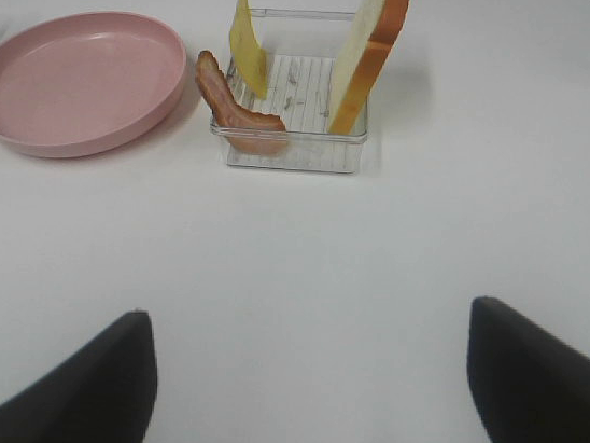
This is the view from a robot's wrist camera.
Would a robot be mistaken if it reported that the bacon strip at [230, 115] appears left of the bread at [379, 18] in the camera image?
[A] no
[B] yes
A
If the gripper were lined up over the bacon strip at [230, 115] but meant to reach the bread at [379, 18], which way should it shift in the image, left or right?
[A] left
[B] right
B
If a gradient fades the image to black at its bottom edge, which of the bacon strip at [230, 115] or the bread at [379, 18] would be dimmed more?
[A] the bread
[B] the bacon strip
B
